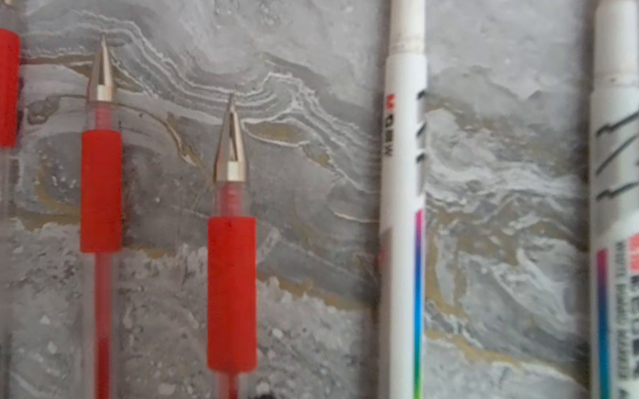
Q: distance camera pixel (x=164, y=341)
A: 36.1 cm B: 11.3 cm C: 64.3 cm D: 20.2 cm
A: B
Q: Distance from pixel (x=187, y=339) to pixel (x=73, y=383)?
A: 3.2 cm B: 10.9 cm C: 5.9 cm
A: A
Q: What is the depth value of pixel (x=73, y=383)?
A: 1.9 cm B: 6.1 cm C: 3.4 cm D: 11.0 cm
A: D
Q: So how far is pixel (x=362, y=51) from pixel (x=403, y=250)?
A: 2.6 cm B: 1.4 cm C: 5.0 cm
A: C
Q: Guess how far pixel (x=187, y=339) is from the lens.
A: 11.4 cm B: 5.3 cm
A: A
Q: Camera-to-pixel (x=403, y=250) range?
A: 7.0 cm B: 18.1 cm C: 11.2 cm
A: C
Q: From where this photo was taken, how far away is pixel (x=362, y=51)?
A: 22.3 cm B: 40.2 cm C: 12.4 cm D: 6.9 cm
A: C
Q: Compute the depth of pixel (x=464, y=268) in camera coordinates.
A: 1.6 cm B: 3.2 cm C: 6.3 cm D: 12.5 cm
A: D
